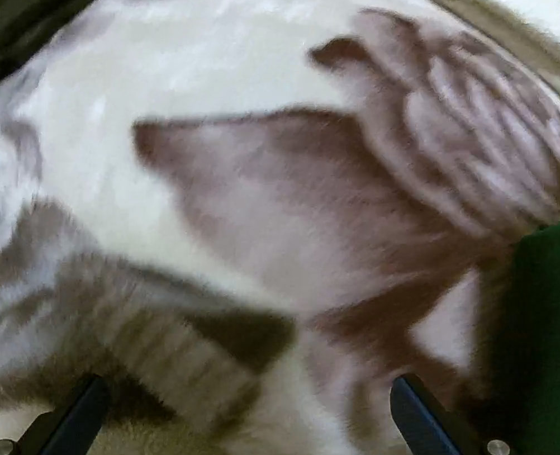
1. depth from camera for the fleece blanket at (246,63)
A rough figure will do.
21 cm.
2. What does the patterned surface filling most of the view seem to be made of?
Soft, fuzzy fabric.
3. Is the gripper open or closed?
The gripper is open, with its two fingertips well apart.
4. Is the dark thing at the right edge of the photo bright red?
No, it is dark green.
5. I'm wondering how far point (330,170) is from the fleece blanket at (246,63). A rough figure will do.
10 cm.
